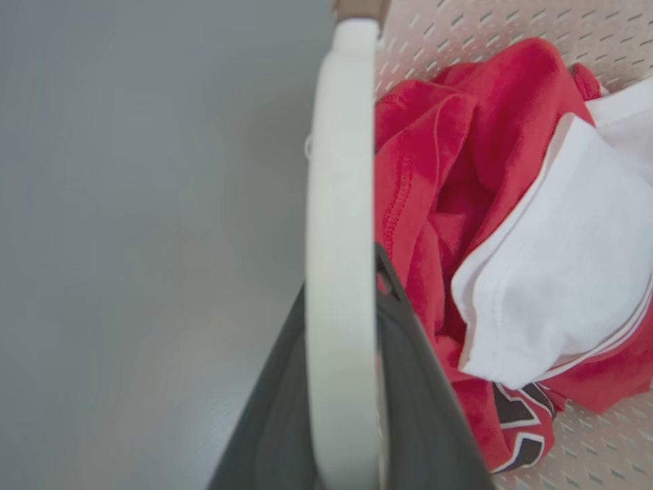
The depth offset of the spot at pixel (x=623, y=92) relative to the spot at pixel (x=540, y=132) is 24 millimetres.
The depth of the spot at pixel (x=623, y=338) is 155 millimetres.
The range from the camera to the spot at pixel (x=644, y=376) is 162 millimetres.
The distance between the lens and the spot at pixel (x=565, y=302) is 133 millimetres.
The camera sees the spot at pixel (x=531, y=59) at a depth of 117 millimetres.
In this image, the depth of the spot at pixel (x=492, y=243) is roughly 130 millimetres.
